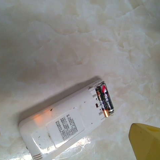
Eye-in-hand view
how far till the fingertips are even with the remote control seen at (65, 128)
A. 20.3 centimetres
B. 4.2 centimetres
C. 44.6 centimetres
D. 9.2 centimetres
B
